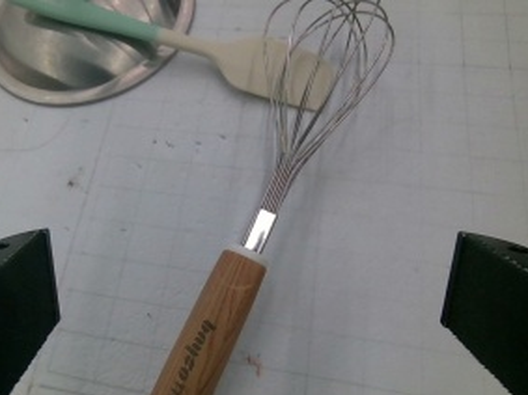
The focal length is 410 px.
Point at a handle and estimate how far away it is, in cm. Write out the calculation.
Location: (202, 349)
Opposite edges: (177, 342), (224, 364)
Span in the image = sqrt((224 - 177)^2 + (364 - 342)^2) = 52 px
Actual span ≈ 2.2 cm
Depth = focal length * actual span / span in the image = 410 * 2.2 / 52 = 17.3 cm
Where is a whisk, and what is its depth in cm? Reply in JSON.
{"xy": [342, 28], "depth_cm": 24.5}
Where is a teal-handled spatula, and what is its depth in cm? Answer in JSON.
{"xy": [237, 56], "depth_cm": 23.4}
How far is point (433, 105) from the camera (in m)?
0.22
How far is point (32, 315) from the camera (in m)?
0.08
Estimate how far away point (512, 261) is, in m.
0.07
